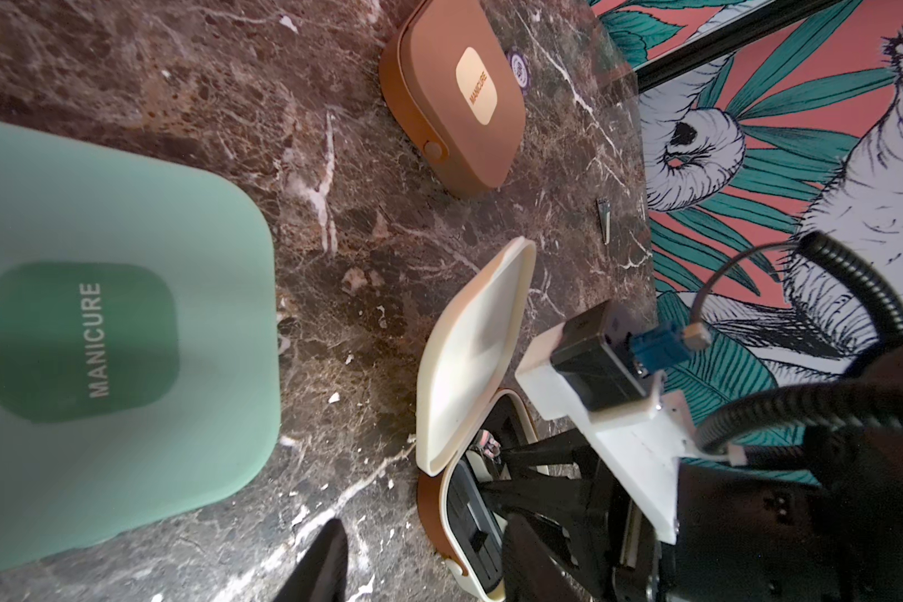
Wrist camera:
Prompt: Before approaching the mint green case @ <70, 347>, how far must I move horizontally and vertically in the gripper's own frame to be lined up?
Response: 9.6 centimetres left, then 3.6 centimetres up

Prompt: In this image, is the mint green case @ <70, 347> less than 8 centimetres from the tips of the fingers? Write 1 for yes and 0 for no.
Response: 0

